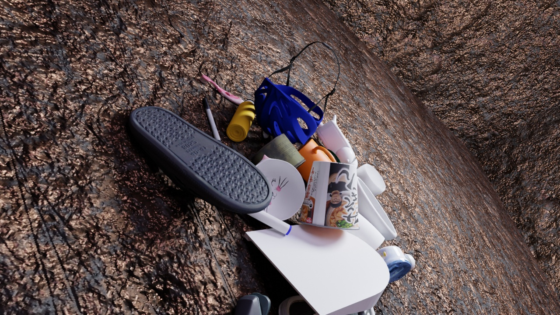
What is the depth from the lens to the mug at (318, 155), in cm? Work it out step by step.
Edge pixels: (297, 170), (327, 149)
Real span across the line of sight ~ 8.5 cm
Apparent span = sqrt((327 - 297)**2 + (170 - 149)**2) = 37 px
Focal length ~ 400 px
Depth = focal length * real span / apparent span = 400 * 8.5 / 37 = 91.9 cm
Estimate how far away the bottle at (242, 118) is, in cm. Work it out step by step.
Edge pixels: (252, 101), (232, 140)
Real span across the line of sight ~ 9.8 cm
Apparent span = sqrt((252 - 232)**2 + (140 - 101)**2) = 44 px
Depth = focal length * real span / apparent span = 400 * 9.8 / 44 = 89.1 cm
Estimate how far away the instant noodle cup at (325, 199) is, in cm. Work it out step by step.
Edge pixels: (327, 161), (327, 227)
Real span across the line of sight ~ 13.1 cm
Apparent span = 227 - 161 = 66 px
Depth = focal length * real span / apparent span = 400 * 13.1 / 66 = 79.4 cm
